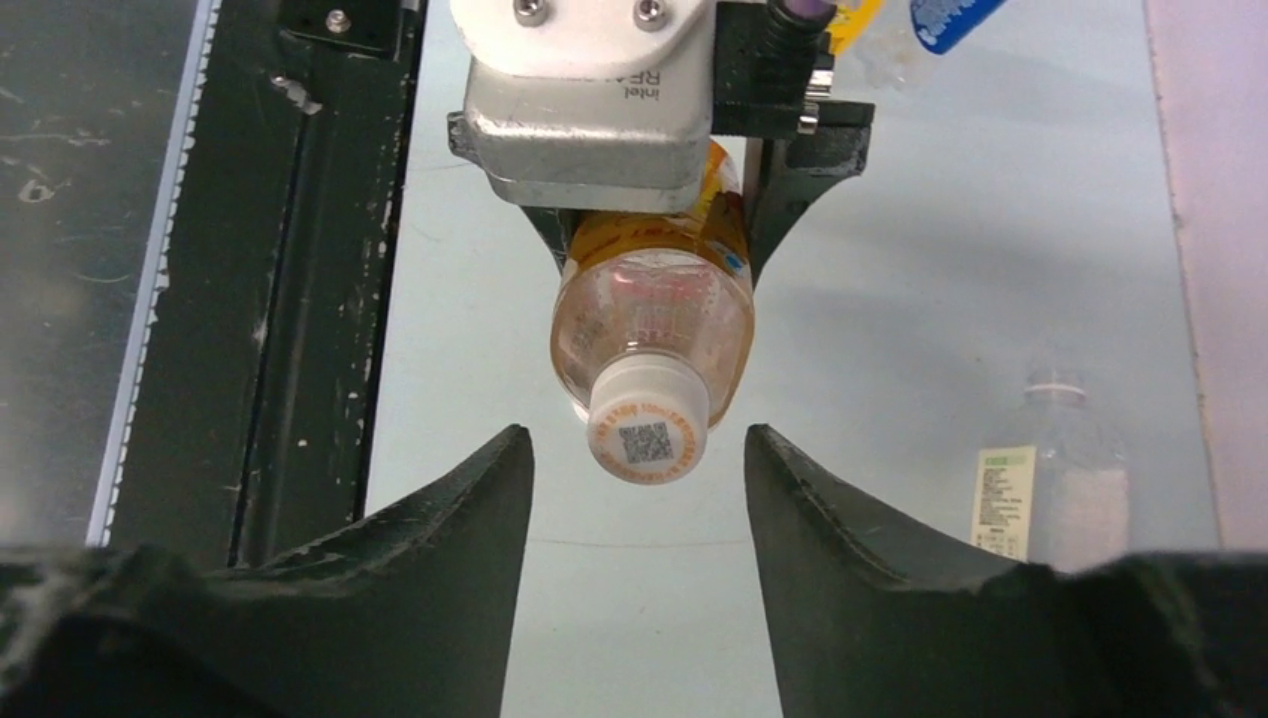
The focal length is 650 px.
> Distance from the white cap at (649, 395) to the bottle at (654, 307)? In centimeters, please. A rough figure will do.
~3 centimeters.
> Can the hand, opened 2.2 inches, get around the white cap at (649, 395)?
Yes.
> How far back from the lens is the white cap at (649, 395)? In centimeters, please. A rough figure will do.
~15 centimeters.
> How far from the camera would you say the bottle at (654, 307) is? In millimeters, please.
~171 millimeters.
